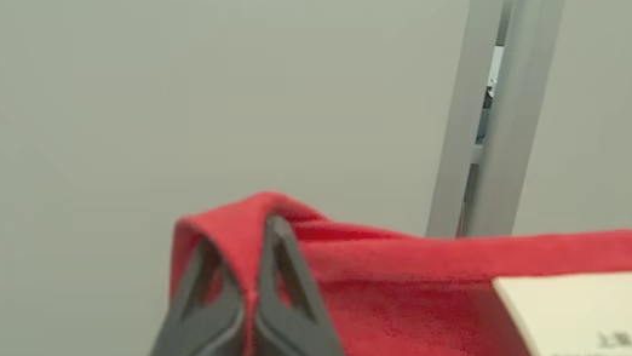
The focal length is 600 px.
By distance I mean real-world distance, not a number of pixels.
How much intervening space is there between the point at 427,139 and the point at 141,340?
0.301 metres

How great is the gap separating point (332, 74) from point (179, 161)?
14.3 centimetres

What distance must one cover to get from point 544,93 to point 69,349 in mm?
468

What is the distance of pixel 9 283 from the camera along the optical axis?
456 millimetres

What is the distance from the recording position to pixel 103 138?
45.4cm

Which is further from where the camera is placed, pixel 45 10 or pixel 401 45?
pixel 401 45

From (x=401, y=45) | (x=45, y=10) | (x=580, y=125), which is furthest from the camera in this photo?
(x=580, y=125)

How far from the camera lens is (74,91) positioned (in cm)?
44.2

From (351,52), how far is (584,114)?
0.221 m

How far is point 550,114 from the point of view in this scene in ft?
1.800

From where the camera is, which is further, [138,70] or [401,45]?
[401,45]

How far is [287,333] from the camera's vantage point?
7.8cm

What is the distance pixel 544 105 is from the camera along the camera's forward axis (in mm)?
547

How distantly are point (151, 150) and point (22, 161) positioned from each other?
104mm

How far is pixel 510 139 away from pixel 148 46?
322 millimetres

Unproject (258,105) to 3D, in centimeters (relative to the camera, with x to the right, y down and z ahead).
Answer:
(-4.7, -5.9, 47.8)

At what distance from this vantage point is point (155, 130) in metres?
0.463

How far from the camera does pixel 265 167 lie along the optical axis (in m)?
0.489

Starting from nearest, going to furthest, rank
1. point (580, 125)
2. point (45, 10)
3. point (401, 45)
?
1. point (45, 10)
2. point (401, 45)
3. point (580, 125)

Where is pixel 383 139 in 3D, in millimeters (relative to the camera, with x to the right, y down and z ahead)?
(55, -32, 508)

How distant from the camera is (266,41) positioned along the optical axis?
470mm

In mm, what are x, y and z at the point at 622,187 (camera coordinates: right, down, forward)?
(277, 9, 578)
